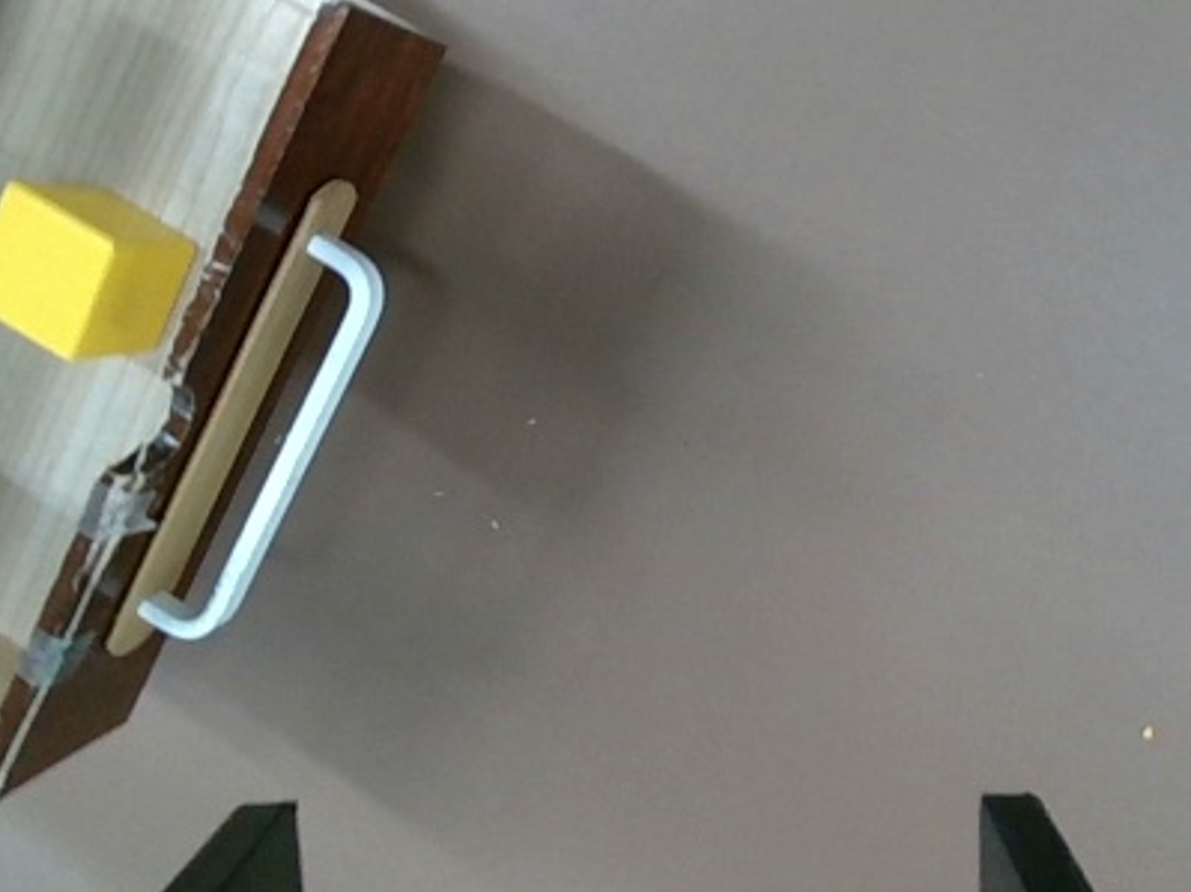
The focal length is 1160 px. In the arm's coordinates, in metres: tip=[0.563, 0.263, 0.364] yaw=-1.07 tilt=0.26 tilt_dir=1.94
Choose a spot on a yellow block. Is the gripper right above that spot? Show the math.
Yellow block: at (76, 267)
Spot straight below the gripper: (892, 463)
Gap right in the picture ≈ -0.272 m
Gap up in the picture ≈ 0.088 m
Picture right, in the arm's axes = (cos(yaw), sin(yaw)) = (cos(-1.07), sin(-1.07)) = (0.480, -0.877)
Picture up, in the arm's axes = (-sin(yaw), cos(yaw)) = (0.877, 0.480)
Move = gap right × picture right + gap up × picture up = -0.272 × (0.480, -0.877) + 0.088 × (0.877, 0.480) = (-0.053, 0.281) m
Target = tip + move = (0.563, 0.263) + (-0.053, 0.281) = (0.510, 0.544) m
Distance to move = √((-0.053)² + 0.281²) = 0.286 m
Lined up (within 0.02 m)? 0.286 ≥ 0.02, so no
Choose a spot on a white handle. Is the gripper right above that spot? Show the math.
White handle: at (162, 610)
Spot straight below the gripper: (892, 463)
Gap right in the picture ≈ -0.264 m
Gap up in the picture ≈ -0.043 m
Picture right, in the arm's axes = (cos(yaw), sin(yaw)) = (cos(-1.07), sin(-1.07)) = (0.480, -0.877)
Picture up, in the arm's axes = (-sin(yaw), cos(yaw)) = (0.877, 0.480)
Move = gap right × picture right + gap up × picture up = -0.264 × (0.480, -0.877) + (-0.043) × (0.877, 0.480) = (-0.164, 0.211) m
Target = tip + move = (0.563, 0.263) + (-0.164, 0.211) = (0.399, 0.474) m
Distance to move = √((-0.164)² + 0.211²) = 0.267 m
Lined up (within 0.02 m)? 0.267 ≥ 0.02, so no
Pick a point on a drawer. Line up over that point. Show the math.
Drawer: at (76, 7)
Spot straight below the gripper: (892, 463)
Gap right in the picture ≈ -0.307 m
Gap up in the picture ≈ 0.192 m
Picture right, in the arm's axes = (cos(yaw), sin(yaw)) = (cos(-1.07), sin(-1.07)) = (0.480, -0.877)
Picture up, in the arm's axes = (-sin(yaw), cos(yaw)) = (0.877, 0.480)
Move = gap right × picture right + gap up × picture up = -0.307 × (0.480, -0.877) + 0.192 × (0.877, 0.480) = (0.021, 0.361) m
Target = tip + move = (0.563, 0.263) + (0.021, 0.361) = (0.584, 0.624) m
Distance to move = √(0.021² + 0.361²) = 0.362 m
Lined up already (within 0.02 m)? 0.362 ≥ 0.02, so no
